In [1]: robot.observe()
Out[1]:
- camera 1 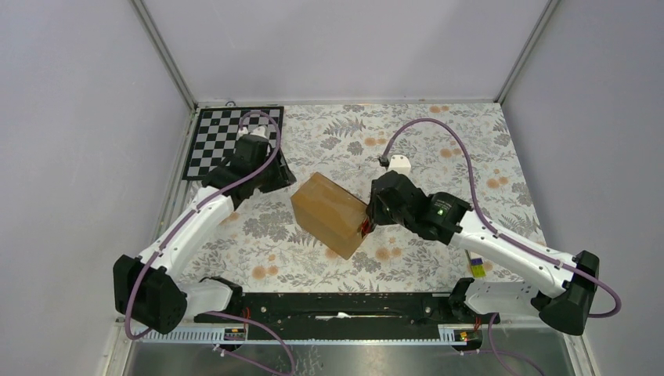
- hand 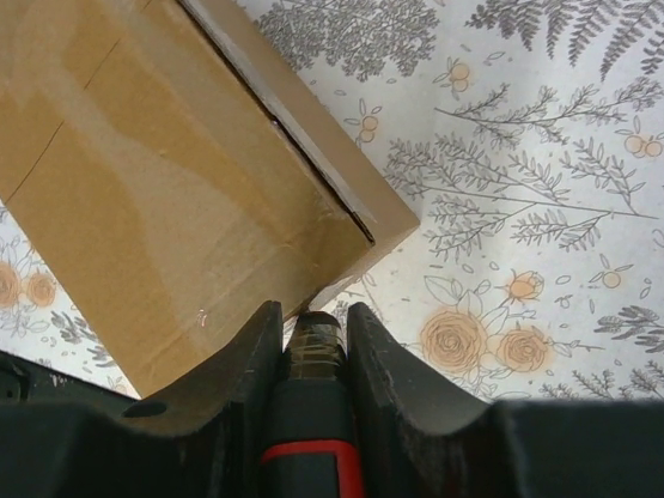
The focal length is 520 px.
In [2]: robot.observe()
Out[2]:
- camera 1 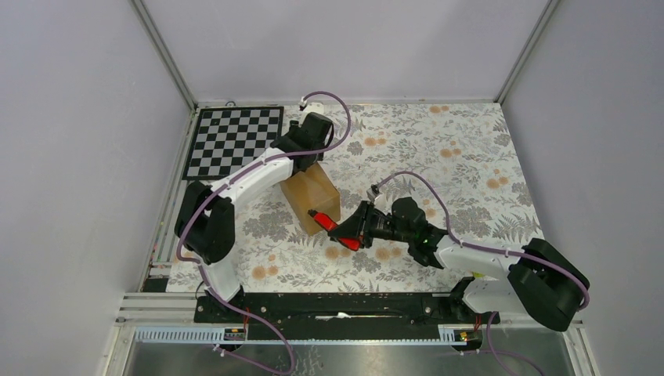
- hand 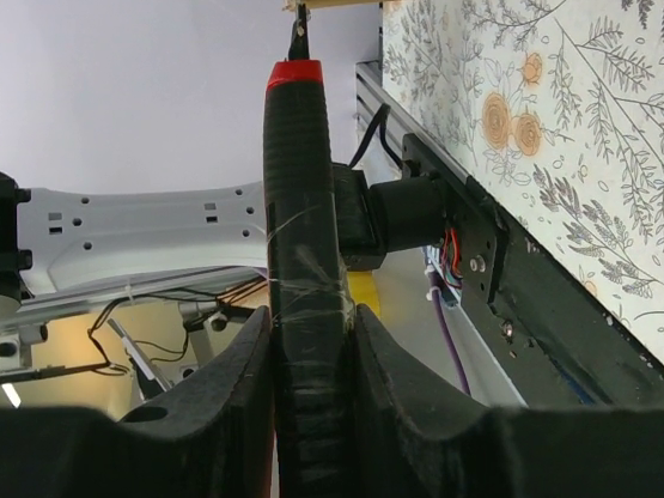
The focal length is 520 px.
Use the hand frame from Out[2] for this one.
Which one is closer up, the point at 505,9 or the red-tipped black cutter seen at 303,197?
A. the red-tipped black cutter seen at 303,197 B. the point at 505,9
A
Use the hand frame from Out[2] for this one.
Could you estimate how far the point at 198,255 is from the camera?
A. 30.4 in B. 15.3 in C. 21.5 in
B
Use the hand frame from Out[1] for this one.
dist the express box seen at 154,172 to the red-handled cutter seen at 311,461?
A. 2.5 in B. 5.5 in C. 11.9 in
B
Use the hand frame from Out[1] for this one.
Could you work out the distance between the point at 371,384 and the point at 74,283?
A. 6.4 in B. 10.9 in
A
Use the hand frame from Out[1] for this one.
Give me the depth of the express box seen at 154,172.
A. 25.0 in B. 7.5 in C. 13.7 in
B
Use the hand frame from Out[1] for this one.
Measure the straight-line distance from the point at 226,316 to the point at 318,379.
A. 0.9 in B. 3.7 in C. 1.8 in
B
